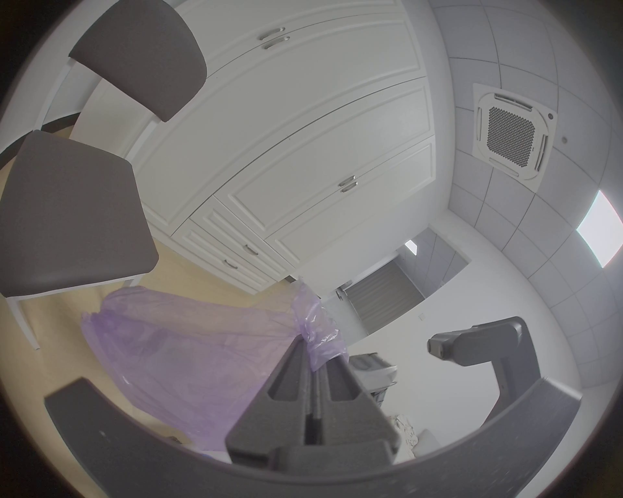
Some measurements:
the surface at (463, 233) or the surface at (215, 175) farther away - the surface at (463, 233)
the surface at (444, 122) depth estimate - 130 centimeters
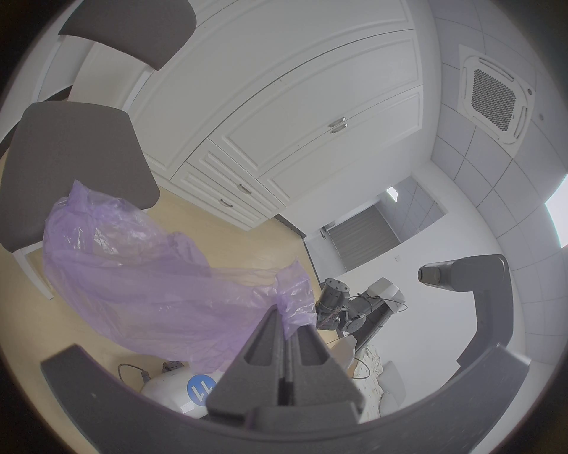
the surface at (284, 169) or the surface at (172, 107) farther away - the surface at (284, 169)
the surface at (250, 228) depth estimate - 137 centimeters
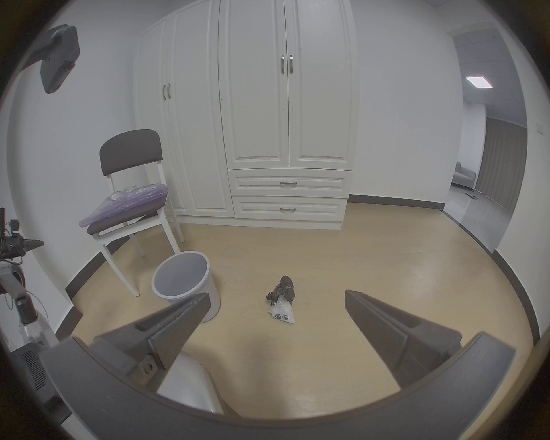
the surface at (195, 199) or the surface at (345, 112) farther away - the surface at (195, 199)
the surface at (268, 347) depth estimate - 44 centimeters
